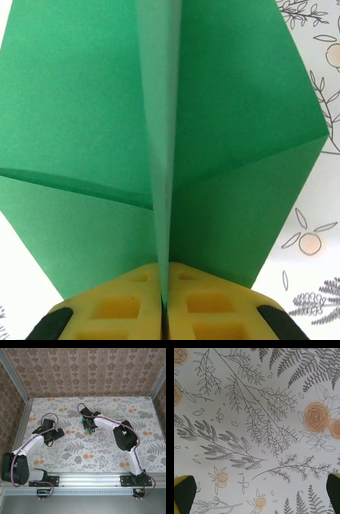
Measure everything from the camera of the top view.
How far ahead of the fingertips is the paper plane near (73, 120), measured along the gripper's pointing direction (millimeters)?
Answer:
5 mm in the pointing direction.
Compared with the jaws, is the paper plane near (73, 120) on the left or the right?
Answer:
Left, as far as I can tell.
